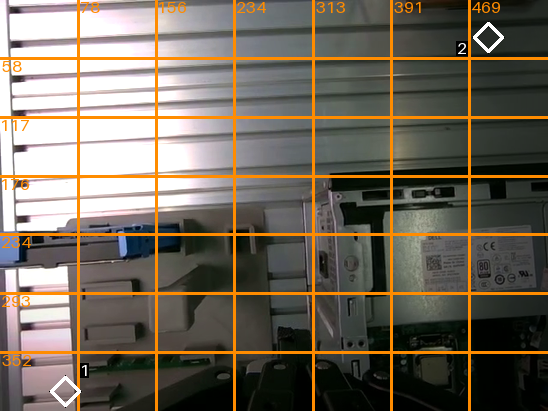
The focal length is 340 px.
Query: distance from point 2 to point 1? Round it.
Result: 25 inches
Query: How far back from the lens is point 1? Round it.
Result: 14 inches
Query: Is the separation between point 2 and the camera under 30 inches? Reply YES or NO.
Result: YES
